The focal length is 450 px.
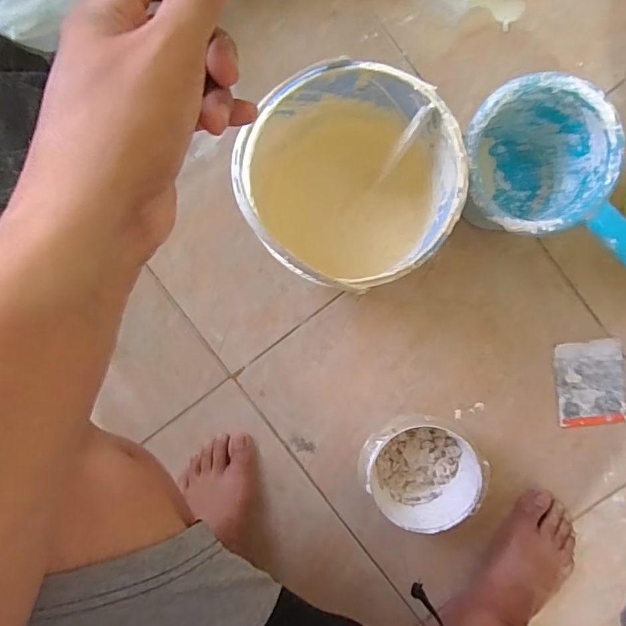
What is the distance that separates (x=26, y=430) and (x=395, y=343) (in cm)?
43.7

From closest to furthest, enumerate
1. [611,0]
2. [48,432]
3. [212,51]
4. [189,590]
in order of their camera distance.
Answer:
[48,432]
[212,51]
[189,590]
[611,0]

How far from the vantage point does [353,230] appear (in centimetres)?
53.5

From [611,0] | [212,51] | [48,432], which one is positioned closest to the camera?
[48,432]

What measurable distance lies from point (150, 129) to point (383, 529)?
562 mm

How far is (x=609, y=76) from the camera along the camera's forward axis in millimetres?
530

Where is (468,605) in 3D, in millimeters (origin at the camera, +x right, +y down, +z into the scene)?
(180, 340, 528)

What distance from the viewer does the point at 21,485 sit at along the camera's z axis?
181 millimetres

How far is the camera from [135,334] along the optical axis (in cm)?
58.4

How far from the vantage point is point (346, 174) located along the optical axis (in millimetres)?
507

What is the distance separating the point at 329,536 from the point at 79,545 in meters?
0.42

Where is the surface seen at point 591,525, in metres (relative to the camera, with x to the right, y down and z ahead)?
(0.349, 0.267, 0.568)

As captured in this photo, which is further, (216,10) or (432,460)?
(432,460)

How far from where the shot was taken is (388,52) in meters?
0.54

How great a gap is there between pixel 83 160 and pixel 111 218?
23 mm

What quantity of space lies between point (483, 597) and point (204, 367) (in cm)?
42.7

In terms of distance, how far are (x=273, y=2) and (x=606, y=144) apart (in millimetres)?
402

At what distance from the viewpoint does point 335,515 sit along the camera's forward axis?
1.932 feet

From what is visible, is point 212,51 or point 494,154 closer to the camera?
point 212,51

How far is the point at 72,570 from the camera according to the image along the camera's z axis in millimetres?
239

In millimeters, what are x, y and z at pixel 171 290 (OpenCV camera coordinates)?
(-177, -28, 570)

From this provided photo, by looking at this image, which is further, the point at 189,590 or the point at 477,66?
the point at 477,66

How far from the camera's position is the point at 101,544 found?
0.25 m
